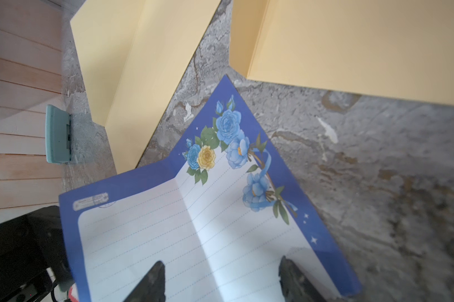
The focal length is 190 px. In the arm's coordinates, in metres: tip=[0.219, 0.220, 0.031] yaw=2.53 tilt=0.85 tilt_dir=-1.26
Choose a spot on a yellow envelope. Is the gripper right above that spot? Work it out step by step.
Yellow envelope: pixel (423, 50)
Going straight down, the gripper lands at: (253, 255)
Gap right in the image ≈ 0.070 m
Gap up in the image ≈ 0.090 m
Image right, in the arm's axes = (cos(yaw), sin(yaw)) = (cos(2.53), sin(2.53)) = (-0.819, 0.574)
Image up, in the arm's axes = (-sin(yaw), cos(yaw)) = (-0.574, -0.819)
Move = gap right × image right + gap up × image up = 0.070 × (-0.819, 0.574) + 0.090 × (-0.574, -0.819) = (-0.109, -0.034) m
New position = tip + move = (0.219, 0.220) + (-0.109, -0.034) = (0.110, 0.186) m
Length of the move = √((-0.109)² + (-0.034)²) = 0.114 m
Lined up (within 0.02 m)? 0.114 ≥ 0.02, so no
